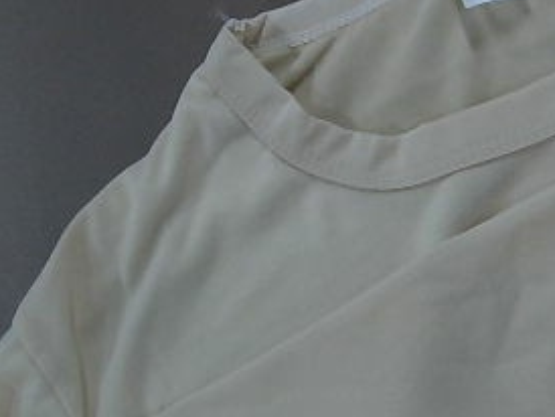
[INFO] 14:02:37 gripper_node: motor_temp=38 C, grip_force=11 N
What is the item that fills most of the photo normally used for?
It is normally worn as clothing on the upper body.
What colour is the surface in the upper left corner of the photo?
It is dark grey.
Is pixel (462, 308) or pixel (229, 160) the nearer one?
pixel (462, 308)
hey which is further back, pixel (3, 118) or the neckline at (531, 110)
pixel (3, 118)
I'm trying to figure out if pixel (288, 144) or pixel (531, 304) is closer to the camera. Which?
pixel (531, 304)
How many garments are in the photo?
There is one garment.
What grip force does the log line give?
11 N
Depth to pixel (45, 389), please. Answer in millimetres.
approx. 334 millimeters
